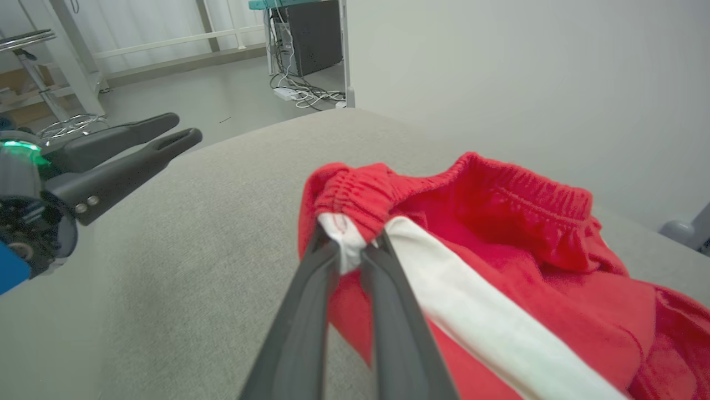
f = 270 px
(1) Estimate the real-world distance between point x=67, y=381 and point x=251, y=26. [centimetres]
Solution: 301.6 centimeters
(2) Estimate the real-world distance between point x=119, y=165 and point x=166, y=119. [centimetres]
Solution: 6.7 centimeters
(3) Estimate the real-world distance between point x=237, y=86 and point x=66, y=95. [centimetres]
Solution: 130.4 centimeters
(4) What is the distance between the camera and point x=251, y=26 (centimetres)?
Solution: 252.6 centimeters
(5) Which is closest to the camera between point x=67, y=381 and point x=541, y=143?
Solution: point x=67, y=381
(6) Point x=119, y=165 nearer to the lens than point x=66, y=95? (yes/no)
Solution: yes
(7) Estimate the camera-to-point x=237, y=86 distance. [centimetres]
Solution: 194.0 centimeters
